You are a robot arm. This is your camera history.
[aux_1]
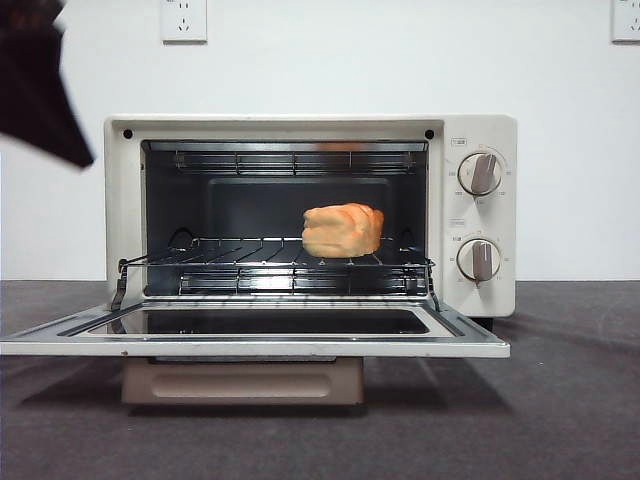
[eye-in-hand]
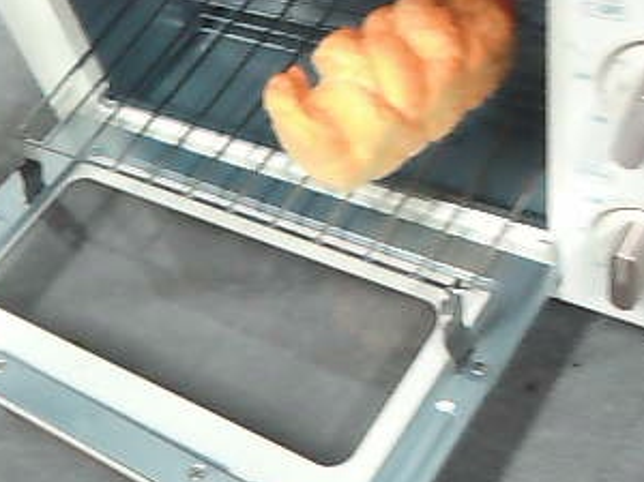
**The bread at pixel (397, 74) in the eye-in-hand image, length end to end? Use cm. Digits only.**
10.4

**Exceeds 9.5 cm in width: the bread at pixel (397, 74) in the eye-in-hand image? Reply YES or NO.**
NO.

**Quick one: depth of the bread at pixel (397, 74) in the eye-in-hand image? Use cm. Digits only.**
37.4

